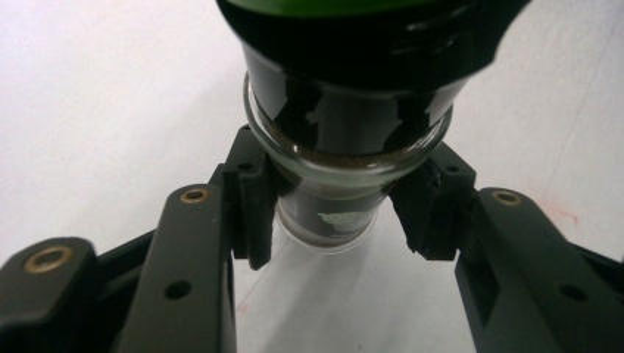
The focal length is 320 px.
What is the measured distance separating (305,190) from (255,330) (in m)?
0.090

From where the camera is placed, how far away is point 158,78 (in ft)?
0.617

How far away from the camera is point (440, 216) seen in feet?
0.236

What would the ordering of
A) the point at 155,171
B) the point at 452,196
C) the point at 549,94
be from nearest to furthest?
the point at 452,196
the point at 155,171
the point at 549,94

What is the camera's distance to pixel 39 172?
6.34 inches

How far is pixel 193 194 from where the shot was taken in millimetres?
65

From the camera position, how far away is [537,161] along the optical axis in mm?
167

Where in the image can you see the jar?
(346,146)

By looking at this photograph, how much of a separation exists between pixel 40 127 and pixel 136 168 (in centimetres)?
6.3

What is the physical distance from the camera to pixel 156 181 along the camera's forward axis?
159 mm

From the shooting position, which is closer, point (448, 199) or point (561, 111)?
point (448, 199)

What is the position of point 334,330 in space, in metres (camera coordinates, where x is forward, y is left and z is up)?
(0.131, -0.009, -0.063)

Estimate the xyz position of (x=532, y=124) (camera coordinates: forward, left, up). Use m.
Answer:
(0.176, -0.122, 0.029)

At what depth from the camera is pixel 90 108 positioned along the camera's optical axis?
0.178m

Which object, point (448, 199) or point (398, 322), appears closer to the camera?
point (448, 199)

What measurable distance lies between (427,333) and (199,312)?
0.120m

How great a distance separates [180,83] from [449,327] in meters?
0.187

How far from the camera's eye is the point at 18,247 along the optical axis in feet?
0.475
